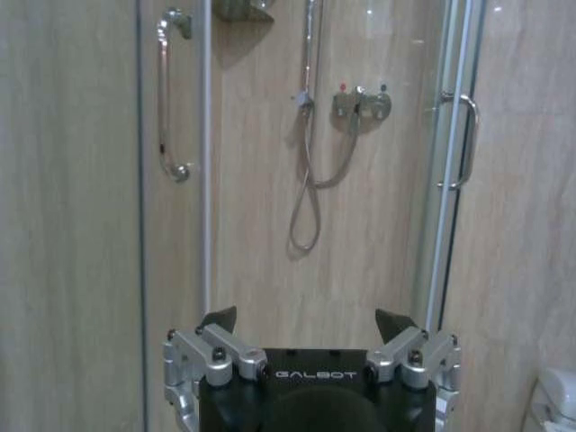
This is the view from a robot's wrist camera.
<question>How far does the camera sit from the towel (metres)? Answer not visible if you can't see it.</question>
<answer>not visible</answer>
<question>Can you tell if the spot at (x=343, y=318) is closer to the camera than the spot at (x=34, y=71)? Write 1 for yes and 0 for no.</question>
<answer>0</answer>
<question>What's the as-the-crow-flies distance from the spot at (x=548, y=90) to the spot at (x=371, y=328) (metres)?</question>
<answer>0.825 m</answer>
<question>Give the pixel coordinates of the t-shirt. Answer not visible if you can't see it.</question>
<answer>not visible</answer>
<question>I'd like the distance from the camera to the shower hose. Report lengths in metres. Answer not visible if you can't see it.</question>
<answer>1.158 m</answer>
